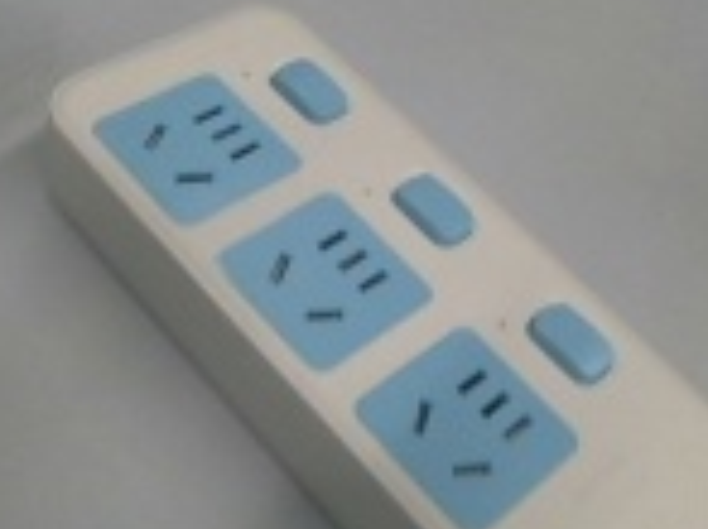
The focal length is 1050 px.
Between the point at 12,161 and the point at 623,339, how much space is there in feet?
0.491

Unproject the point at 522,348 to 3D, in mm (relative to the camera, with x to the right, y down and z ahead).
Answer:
(35, 18, 217)

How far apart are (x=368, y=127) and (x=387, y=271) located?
43 mm

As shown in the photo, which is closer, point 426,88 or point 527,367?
point 527,367

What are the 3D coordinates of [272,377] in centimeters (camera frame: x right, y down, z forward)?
(-1.6, 2.2, 20.4)

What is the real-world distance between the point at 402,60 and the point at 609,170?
0.068m

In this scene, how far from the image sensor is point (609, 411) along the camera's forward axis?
8.37 inches

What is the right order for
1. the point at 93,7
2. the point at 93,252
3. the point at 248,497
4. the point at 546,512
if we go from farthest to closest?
the point at 93,7 > the point at 93,252 > the point at 248,497 > the point at 546,512

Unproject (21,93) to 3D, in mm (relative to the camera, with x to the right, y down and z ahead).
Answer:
(-85, -43, 267)

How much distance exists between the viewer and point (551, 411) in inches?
8.23

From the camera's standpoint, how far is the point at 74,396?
0.220m

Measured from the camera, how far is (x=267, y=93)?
0.246 m

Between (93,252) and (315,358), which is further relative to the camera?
(93,252)

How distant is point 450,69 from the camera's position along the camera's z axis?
30.9 centimetres

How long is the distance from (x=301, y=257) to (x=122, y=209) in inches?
1.53

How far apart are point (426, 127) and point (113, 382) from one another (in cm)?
11.8

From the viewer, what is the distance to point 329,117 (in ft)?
0.805

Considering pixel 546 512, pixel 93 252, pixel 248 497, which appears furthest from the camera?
pixel 93 252

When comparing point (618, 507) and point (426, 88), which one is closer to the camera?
point (618, 507)

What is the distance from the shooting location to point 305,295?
213 mm

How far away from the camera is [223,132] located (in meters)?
0.235

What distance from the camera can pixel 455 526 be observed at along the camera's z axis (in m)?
0.190

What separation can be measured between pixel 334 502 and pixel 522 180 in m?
0.117
